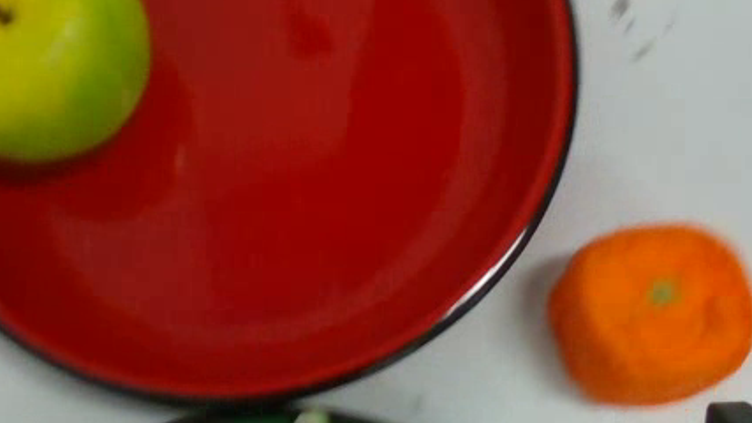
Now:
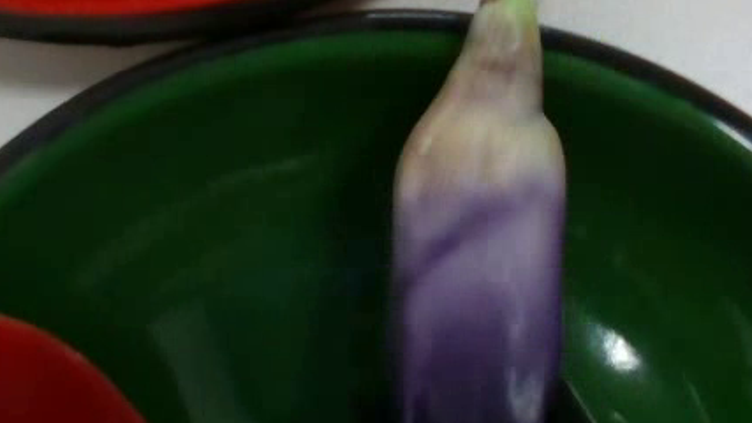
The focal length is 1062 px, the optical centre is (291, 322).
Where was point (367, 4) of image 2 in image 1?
[323, 392]
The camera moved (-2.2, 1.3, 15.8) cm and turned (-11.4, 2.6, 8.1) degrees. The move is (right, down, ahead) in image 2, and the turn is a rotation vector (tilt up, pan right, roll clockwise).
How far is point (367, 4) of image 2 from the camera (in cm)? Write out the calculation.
In image 1: (323, 392)
Lens distortion: small
With the camera's turn undone = (323, 392) rotated by (11.4, -2.6, -8.1) degrees = (269, 179)
Disparity in y = 179 - 4 = 175 px
Pixels from centre = 179 - 322 = -143 px
Depth = (focal length * move down - pixels from centre * move ahead) / disparity = (1062 * 1.3 - (-143) * 15.8) / 175 = (1380.6 - (-2259.4)) / 175 = 3640 / 175 = 20.8 cm
